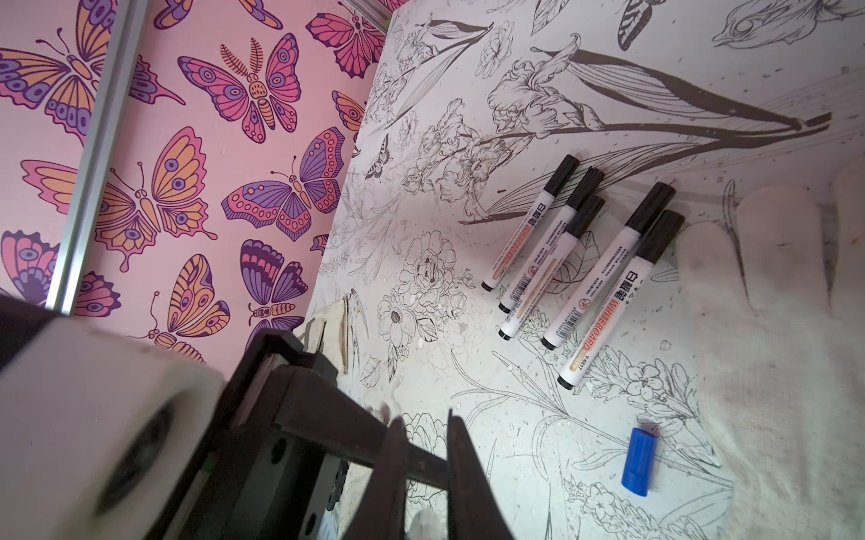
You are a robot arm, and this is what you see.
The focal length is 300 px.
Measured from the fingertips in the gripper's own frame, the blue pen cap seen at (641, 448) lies 13.5 cm to the right, 9.4 cm down and 6.1 cm forward.
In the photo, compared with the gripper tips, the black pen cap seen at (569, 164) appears higher.
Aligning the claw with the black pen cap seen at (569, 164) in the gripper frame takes 12.3 cm to the right and 4.3 cm up.
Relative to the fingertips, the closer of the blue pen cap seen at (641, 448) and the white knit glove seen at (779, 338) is the blue pen cap.
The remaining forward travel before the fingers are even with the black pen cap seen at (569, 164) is 21.1 cm.
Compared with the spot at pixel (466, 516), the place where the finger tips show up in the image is higher.
